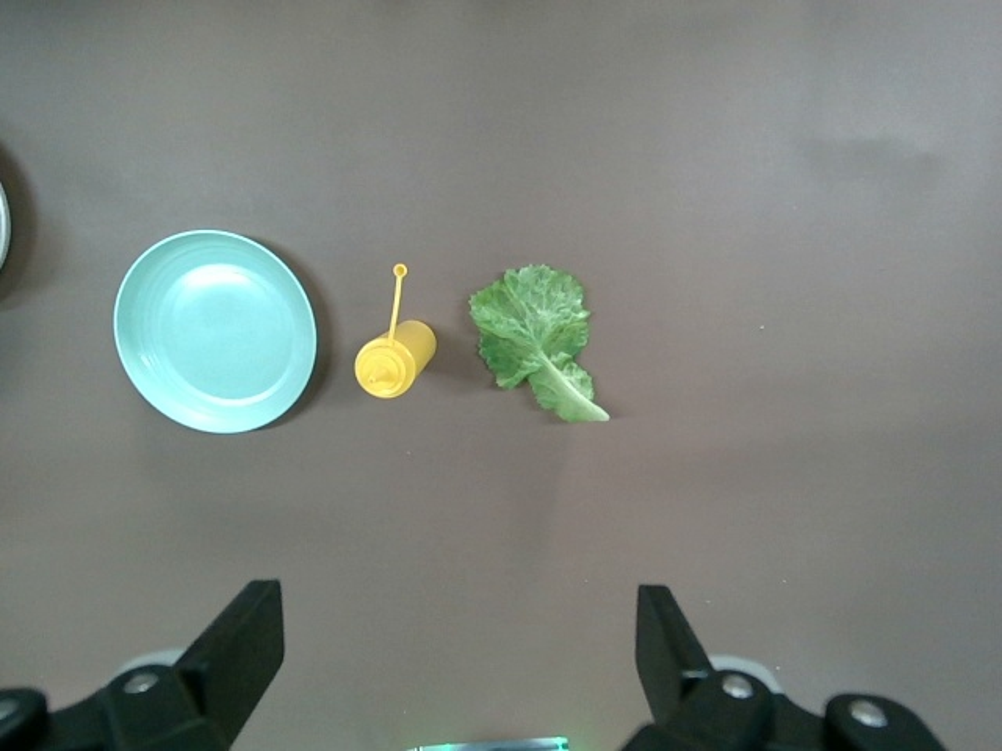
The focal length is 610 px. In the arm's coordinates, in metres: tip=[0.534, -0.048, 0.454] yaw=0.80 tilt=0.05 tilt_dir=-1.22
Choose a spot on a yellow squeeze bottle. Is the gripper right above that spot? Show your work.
Yellow squeeze bottle: at (395, 359)
Going straight down, the gripper lands at: (499, 365)
Offset right in the image: about -0.076 m
Offset up in the image: about 0.025 m
Image right, in the arm's axes = (cos(yaw), sin(yaw)) = (cos(0.80), sin(0.80)) = (0.697, 0.717)
Image up, in the arm's axes = (-sin(yaw), cos(yaw)) = (-0.717, 0.697)
Move = offset right * image right + offset up * image up = -0.076 * (0.697, 0.717) + 0.025 * (-0.717, 0.697) = (-0.071, -0.037) m
Goal = tip + move = (0.534, -0.048) + (-0.071, -0.037) = (0.463, -0.085) m
Length of the move = sqrt((-0.071)^2 + (-0.037)^2) = 0.080 m
Lined up (within 0.02 m)? 0.080 >= 0.02, so no
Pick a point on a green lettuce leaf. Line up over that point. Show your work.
Green lettuce leaf: at (529, 316)
Going straight down, the gripper lands at: (499, 365)
Offset right in the image: about 0.030 m
Offset up in the image: about 0.049 m
Image right, in the arm's axes = (cos(yaw), sin(yaw)) = (cos(0.80), sin(0.80)) = (0.697, 0.717)
Image up, in the arm's axes = (-sin(yaw), cos(yaw)) = (-0.717, 0.697)
Move = offset right * image right + offset up * image up = 0.030 * (0.697, 0.717) + 0.049 * (-0.717, 0.697) = (-0.014, 0.056) m
Goal = tip + move = (0.534, -0.048) + (-0.014, 0.056) = (0.520, 0.008) m
Length of the move = sqrt((-0.014)^2 + 0.056^2) = 0.058 m
Lined up already (within 0.02 m)? 0.058 >= 0.02, so no
